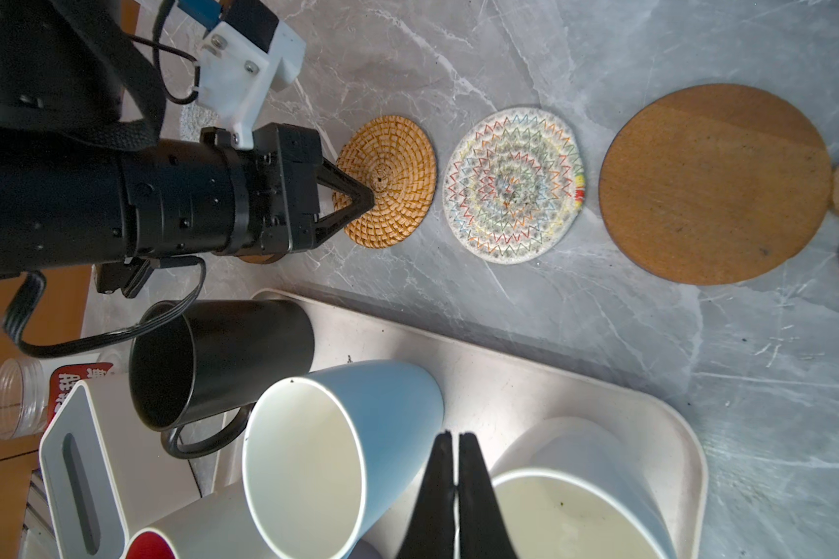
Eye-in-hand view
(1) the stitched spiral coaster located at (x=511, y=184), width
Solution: 10 cm
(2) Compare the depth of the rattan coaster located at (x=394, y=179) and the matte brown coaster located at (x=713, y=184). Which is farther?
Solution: the rattan coaster
